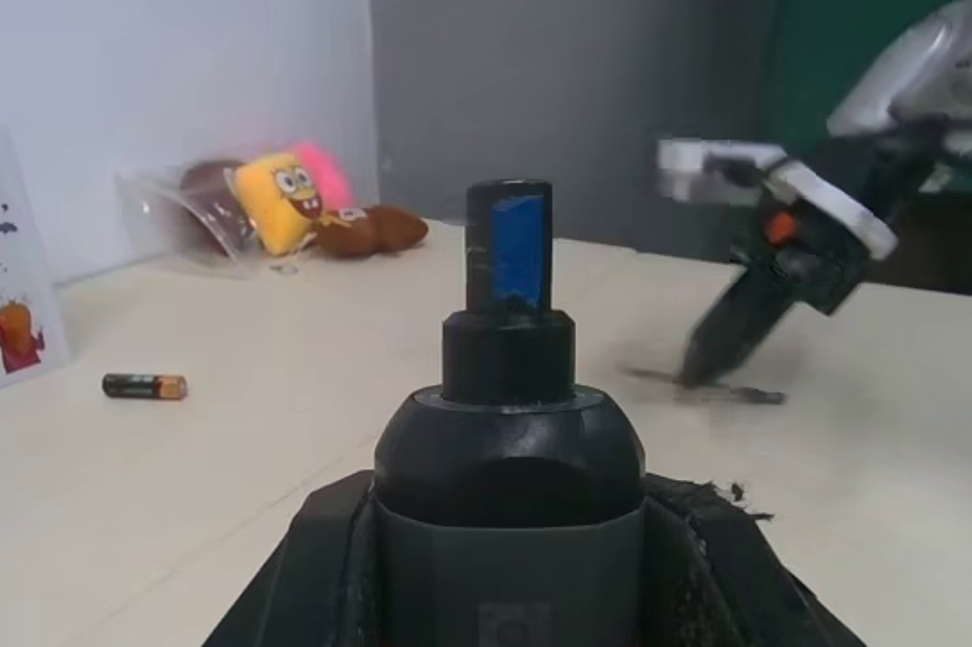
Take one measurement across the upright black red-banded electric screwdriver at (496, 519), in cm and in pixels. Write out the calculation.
Actual size: about 3.1 cm
Endpoints: (375, 519), (642, 519)
Size in pixels = 642 - 375 = 267 px
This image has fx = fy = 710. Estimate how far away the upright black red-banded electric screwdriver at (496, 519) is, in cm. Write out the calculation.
Distance = focal length * actual size / size in pixels = 710 * 3.1 / 267 = 8.2 cm
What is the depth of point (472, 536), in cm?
7.7
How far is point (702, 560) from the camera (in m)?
0.072
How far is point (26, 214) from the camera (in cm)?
42.7
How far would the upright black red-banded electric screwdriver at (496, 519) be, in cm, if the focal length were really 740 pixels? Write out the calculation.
Distance = focal length * actual size / size in pixels = 740 * 3.1 / 267 = 8.6 cm
